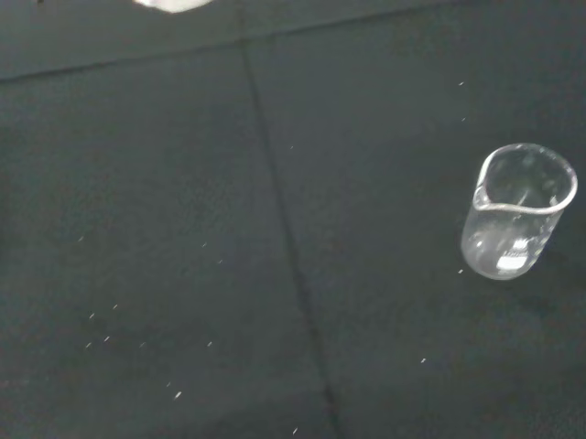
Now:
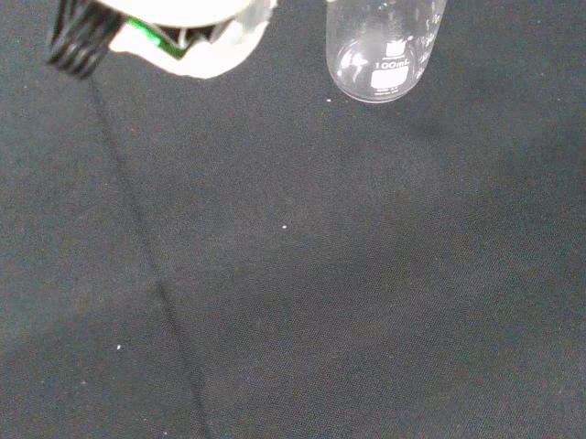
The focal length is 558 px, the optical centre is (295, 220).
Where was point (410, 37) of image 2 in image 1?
[532, 238]
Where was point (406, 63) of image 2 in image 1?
[525, 254]
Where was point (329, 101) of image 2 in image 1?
[461, 271]
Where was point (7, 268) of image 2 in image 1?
[221, 357]
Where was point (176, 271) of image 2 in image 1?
[340, 379]
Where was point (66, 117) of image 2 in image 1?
[270, 257]
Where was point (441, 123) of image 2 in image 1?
[548, 301]
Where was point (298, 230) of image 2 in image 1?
[434, 364]
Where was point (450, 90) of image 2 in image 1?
[555, 277]
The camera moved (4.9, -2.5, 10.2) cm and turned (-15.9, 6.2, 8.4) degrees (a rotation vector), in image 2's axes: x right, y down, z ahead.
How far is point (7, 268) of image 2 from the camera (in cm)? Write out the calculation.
Match in image 1: (221, 357)
Lens distortion: small
With the camera's turn undone = (221, 357) rotated by (15.9, -6.2, -8.4) degrees = (171, 215)
Shift in x = 171 − 7 = 164 px
Pixels from centre = 171 − 295 = -124 px
Depth = (focal length × move right − pixels from centre × move ahead) ÷ shift = (558 × 4.9 − (-124) × 10.2) ÷ 164 = (2734.2 − (-1264.8)) ÷ 164 = 3999 ÷ 164 = 24.4 cm
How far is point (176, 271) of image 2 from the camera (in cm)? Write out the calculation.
Match in image 1: (340, 379)
Lens distortion: small
With the camera's turn undone = (340, 379) rotated by (15.9, -6.2, -8.4) degrees = (289, 217)
Shift in x = 289 − 176 = 113 px
Pixels from centre = 289 − 295 = -6 px
Depth = (focal length × move right − pixels from centre × move ahead) ÷ shift = (558 × 4.9 − (-6) × 10.2) ÷ 113 = (2734.2 − (-61.2)) ÷ 113 = 2795.4 ÷ 113 = 24.7 cm
